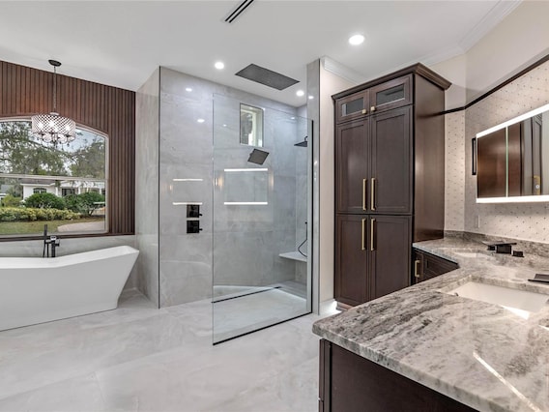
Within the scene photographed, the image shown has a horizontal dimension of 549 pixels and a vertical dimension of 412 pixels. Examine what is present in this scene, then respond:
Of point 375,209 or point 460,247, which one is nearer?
point 460,247

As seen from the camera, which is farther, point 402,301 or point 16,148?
point 16,148

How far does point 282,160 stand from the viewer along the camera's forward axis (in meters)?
3.73

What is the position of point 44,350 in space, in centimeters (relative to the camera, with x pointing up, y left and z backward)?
(-126, 201, -260)

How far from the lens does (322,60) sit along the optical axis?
3.40 metres

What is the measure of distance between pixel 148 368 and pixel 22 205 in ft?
9.29

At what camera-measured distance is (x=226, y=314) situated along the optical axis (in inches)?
127

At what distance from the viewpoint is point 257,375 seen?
2.23m

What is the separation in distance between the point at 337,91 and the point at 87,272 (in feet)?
11.7

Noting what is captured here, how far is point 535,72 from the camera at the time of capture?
2.22 meters

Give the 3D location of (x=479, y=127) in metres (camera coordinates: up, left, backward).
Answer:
(0.75, -1.95, -2.88)

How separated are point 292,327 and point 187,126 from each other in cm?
277

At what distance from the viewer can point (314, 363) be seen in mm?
2430

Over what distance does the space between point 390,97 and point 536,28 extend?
1136mm

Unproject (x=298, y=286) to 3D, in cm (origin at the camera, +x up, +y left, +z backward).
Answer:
(-102, -30, -378)

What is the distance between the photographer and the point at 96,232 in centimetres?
415

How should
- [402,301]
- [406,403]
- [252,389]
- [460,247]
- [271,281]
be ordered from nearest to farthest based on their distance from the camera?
[406,403] → [402,301] → [252,389] → [460,247] → [271,281]

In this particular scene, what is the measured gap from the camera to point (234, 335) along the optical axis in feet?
9.59

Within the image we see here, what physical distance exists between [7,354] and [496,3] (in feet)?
16.3

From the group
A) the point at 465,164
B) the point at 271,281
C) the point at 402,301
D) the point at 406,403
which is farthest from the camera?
the point at 271,281

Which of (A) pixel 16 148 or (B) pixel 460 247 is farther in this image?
(A) pixel 16 148

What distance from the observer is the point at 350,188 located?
342 cm

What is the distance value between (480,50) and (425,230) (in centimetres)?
179
